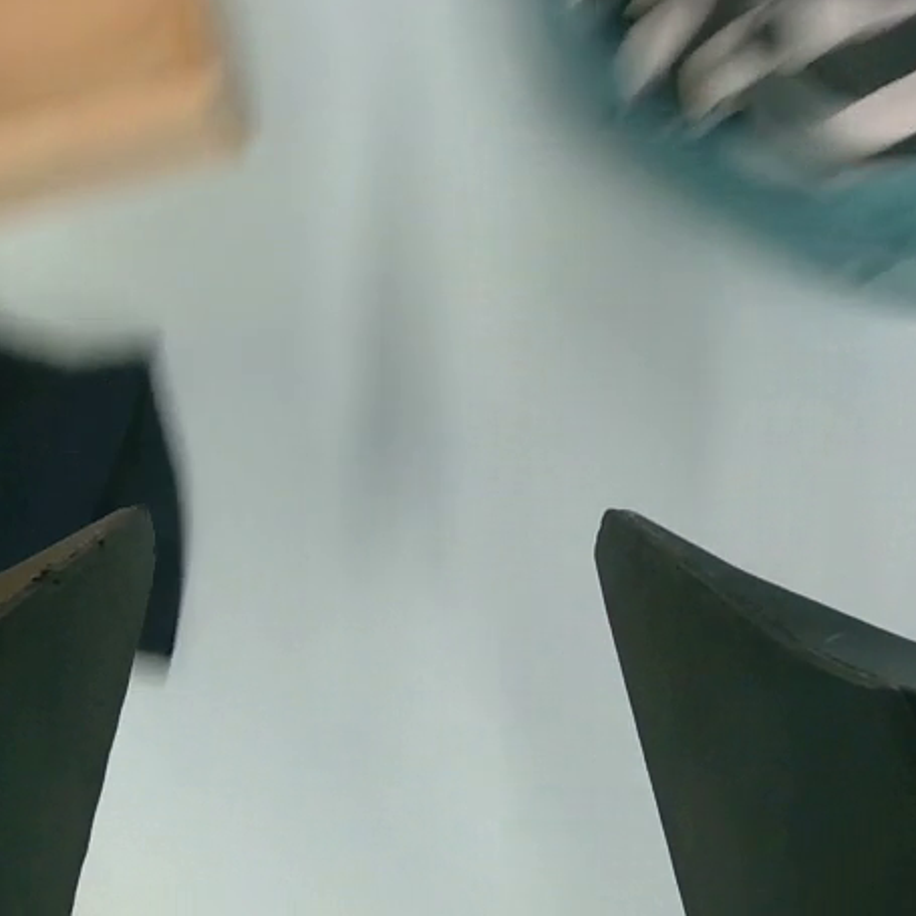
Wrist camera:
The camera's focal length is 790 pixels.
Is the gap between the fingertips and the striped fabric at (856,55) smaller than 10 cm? No.
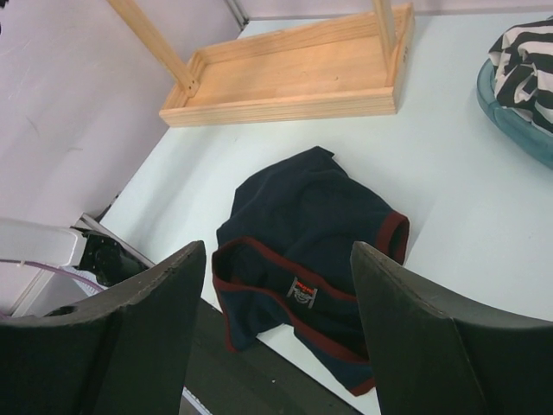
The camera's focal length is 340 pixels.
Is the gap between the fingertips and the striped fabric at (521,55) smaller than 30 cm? No.
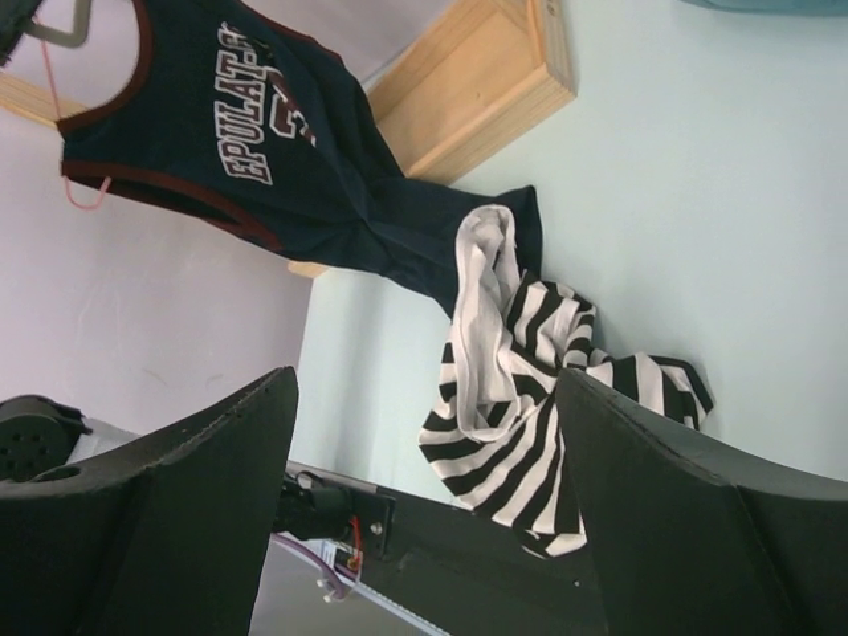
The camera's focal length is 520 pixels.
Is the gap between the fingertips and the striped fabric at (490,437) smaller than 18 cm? No.
